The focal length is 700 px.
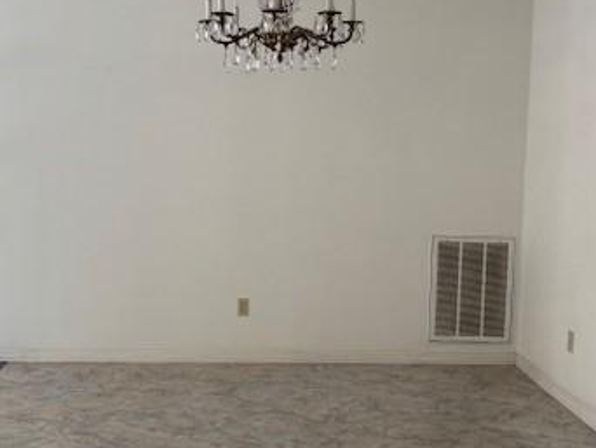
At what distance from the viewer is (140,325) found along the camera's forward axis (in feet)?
15.3

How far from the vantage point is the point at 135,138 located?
4.55m

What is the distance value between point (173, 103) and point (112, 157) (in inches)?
21.3

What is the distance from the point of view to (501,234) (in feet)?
15.7

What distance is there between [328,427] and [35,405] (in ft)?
5.39

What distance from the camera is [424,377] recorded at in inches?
179

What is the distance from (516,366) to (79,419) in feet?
9.43

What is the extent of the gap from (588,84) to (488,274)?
147 centimetres

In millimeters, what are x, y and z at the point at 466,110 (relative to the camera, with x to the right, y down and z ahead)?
(1124, -763, 4712)

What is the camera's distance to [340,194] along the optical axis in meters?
4.70

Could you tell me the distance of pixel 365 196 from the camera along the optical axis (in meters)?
4.71

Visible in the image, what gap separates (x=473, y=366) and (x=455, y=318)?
35cm

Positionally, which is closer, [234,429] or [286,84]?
[234,429]

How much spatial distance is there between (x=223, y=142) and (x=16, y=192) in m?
1.41

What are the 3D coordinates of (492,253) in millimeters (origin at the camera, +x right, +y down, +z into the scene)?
(1311, 197, 4797)

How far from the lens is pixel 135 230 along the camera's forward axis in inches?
182

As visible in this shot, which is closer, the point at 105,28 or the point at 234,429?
the point at 234,429

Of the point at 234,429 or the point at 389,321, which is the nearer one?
the point at 234,429

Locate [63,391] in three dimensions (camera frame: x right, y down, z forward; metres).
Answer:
(-1.40, 0.99, 4.12)

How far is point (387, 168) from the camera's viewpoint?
15.4 ft

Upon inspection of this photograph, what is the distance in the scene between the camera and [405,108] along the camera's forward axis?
4668mm
